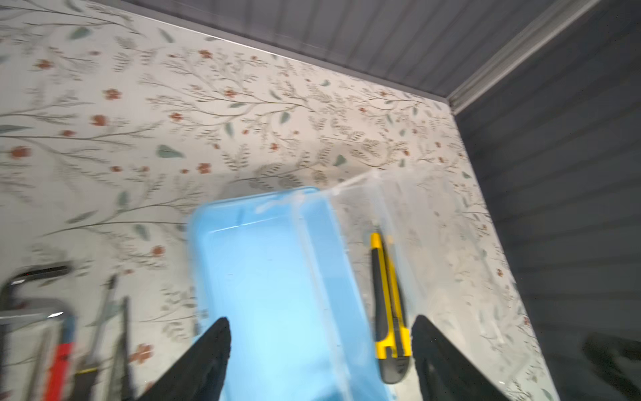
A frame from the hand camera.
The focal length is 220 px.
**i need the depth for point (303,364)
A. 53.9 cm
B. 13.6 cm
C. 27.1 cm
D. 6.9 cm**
C.

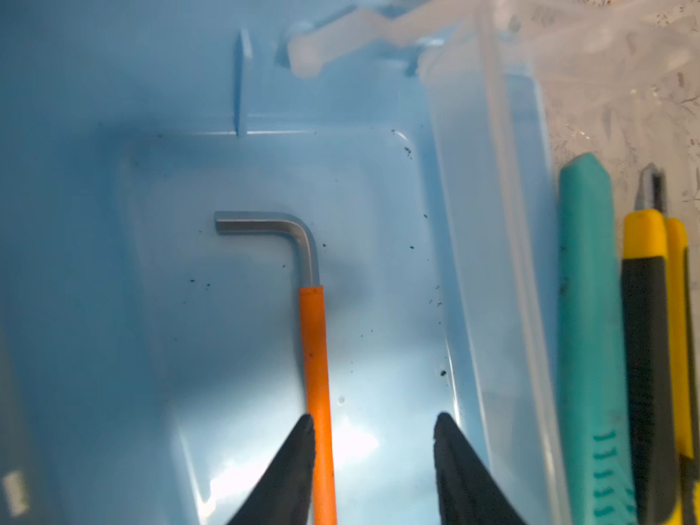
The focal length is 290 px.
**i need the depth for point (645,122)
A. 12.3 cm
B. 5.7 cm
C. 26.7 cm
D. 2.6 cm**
C.

